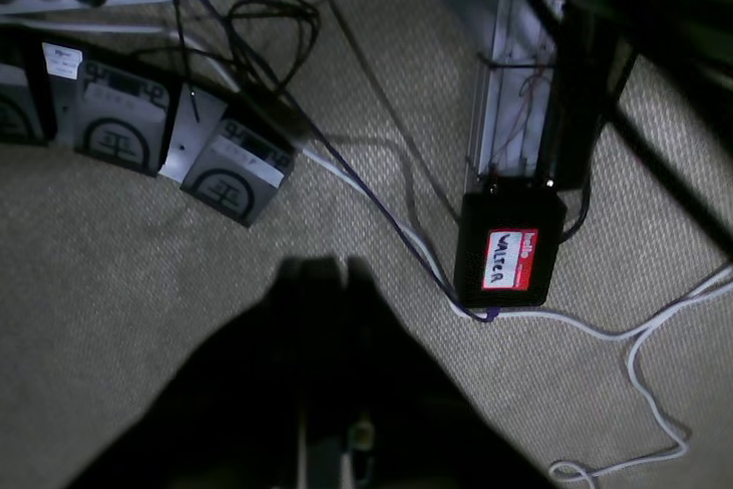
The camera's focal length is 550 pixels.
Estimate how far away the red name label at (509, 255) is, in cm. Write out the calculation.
Physical span ≈ 7.0 cm
Edges: (506, 289), (513, 229)
Apparent span = √((513 - 506)² + (289 - 229)²) = 60 px
Depth = focal length · physical span / apparent span = 550 · 7.0 / 60 = 64.2 cm
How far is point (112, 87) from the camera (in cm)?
56.0
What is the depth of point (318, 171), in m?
0.642
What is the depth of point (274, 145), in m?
0.601
